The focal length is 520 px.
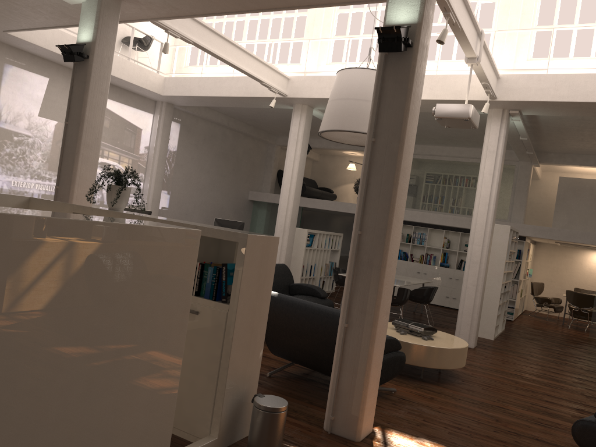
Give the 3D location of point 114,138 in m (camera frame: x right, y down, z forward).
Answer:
(-5.05, -2.34, 14.24)

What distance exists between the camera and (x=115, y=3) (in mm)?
7615

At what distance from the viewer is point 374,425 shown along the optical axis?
5648 millimetres

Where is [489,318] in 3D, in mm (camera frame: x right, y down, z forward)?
(4503, 2221, 12118)

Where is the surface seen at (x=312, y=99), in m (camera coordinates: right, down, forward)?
(0.35, -2.95, 12.24)

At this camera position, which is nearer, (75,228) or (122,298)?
(75,228)

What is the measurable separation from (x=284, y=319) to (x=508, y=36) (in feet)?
27.4

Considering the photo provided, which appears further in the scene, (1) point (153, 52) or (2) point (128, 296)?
(1) point (153, 52)

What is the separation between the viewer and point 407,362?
7547 millimetres

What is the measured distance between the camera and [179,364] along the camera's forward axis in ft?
12.8

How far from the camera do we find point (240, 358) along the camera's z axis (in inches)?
182

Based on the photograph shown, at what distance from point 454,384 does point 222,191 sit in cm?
1259

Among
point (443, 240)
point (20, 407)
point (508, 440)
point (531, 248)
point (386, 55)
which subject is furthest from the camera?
point (531, 248)

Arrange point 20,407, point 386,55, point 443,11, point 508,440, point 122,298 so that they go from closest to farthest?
point 20,407 → point 122,298 → point 386,55 → point 508,440 → point 443,11

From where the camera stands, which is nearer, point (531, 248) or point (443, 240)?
point (443, 240)

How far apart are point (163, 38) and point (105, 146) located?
12.6 feet

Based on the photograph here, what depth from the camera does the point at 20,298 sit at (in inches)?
106

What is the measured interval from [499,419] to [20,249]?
5957mm

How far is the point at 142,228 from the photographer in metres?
3.38

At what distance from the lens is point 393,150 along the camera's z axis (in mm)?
5132

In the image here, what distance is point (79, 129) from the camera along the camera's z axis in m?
7.40

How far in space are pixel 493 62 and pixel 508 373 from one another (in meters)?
5.51

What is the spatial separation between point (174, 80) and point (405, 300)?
8501 millimetres
